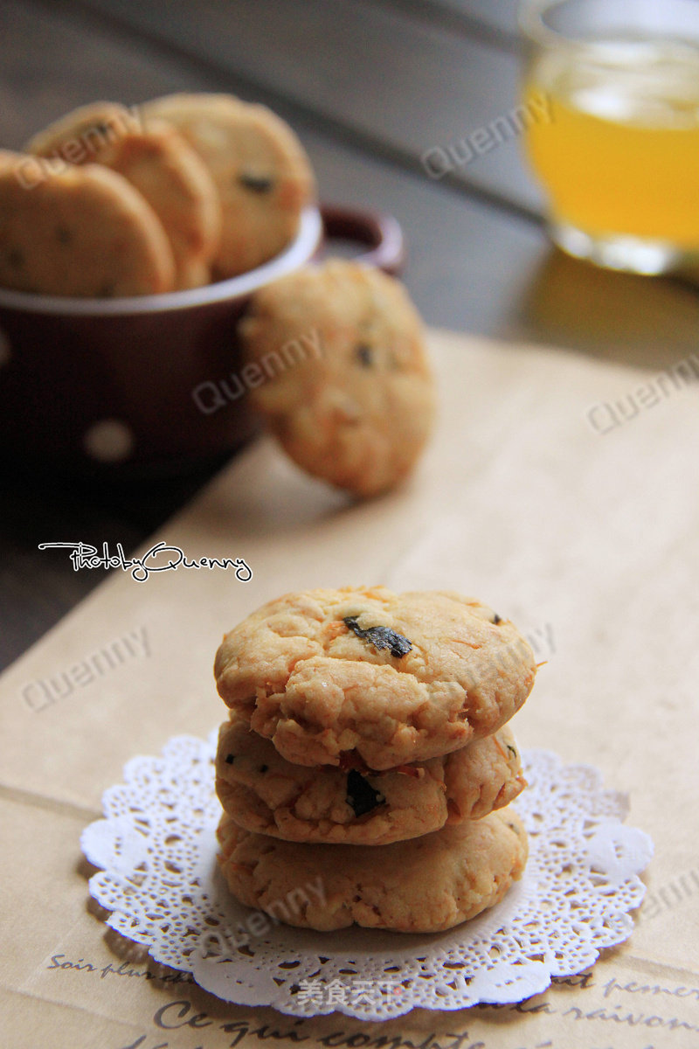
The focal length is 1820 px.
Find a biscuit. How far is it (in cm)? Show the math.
Pixel: (374, 675)
Opposite edges: (217, 675), (535, 671)
Apparent size = sqrt((535 - 217)**2 + (675 - 671)**2) = 318 px
Physical size ~ 5.7 cm
Depth = focal length * physical size / apparent size = 1820 * 5.7 / 318 = 32.6 cm
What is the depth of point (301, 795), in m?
0.328
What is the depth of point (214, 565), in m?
0.468
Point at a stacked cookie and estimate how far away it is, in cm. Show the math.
Pixel: (372, 757)
Opposite edges: (363, 924), (378, 587)
Apparent size = sqrt((378 - 363)**2 + (924 - 587)**2) = 337 px
Physical size ~ 6.1 cm
Depth = focal length * physical size / apparent size = 1820 * 6.1 / 337 = 32.9 cm
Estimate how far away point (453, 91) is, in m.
0.764
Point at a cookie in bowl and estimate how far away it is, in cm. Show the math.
Pixel: (148, 175)
Opposite edges: (74, 110), (217, 242)
Apparent size = sqrt((217 - 74)**2 + (242 - 110)**2) = 195 px
Physical size ~ 5.3 cm
Depth = focal length * physical size / apparent size = 1820 * 5.3 / 195 = 49.5 cm
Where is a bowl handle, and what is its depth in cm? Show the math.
Pixel: (367, 235)
Opposite edges: (321, 205), (404, 258)
Apparent size = sqrt((404 - 321)**2 + (258 - 205)**2) = 98 px
Physical size ~ 3.1 cm
Depth = focal length * physical size / apparent size = 1820 * 3.1 / 98 = 57.6 cm
